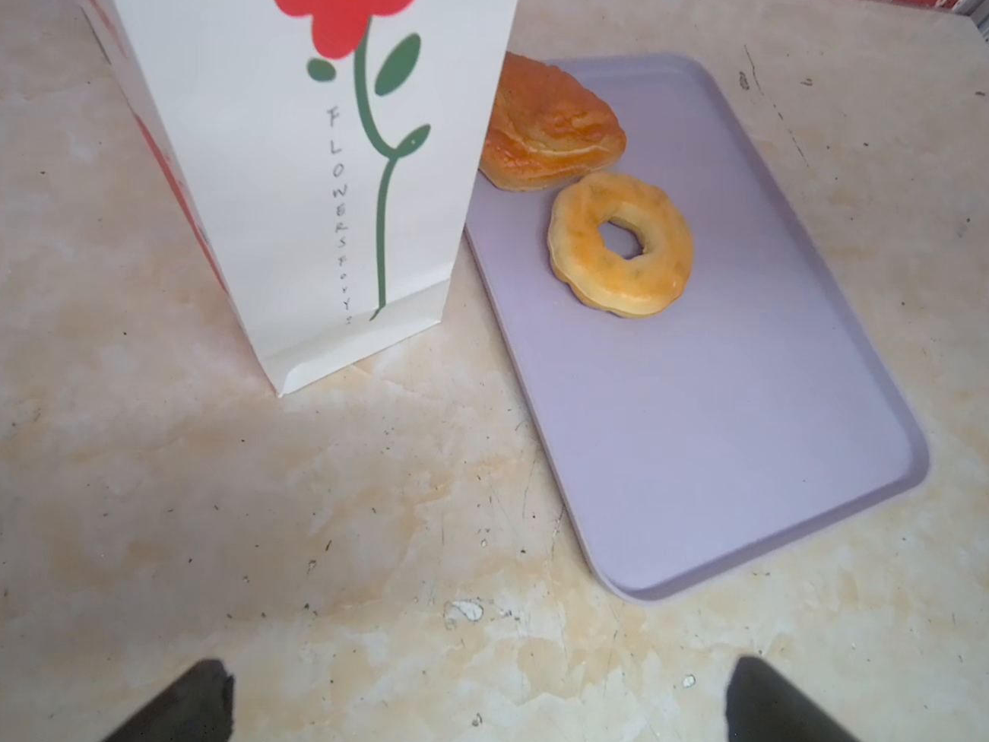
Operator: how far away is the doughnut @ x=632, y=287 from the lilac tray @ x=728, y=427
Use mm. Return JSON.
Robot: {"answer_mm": 107}
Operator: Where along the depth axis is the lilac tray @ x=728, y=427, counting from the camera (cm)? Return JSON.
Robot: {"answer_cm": 33.6}
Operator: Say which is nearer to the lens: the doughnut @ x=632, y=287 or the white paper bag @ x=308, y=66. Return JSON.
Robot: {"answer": "white paper bag"}
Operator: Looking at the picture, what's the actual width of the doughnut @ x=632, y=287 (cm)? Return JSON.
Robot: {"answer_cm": 9.9}
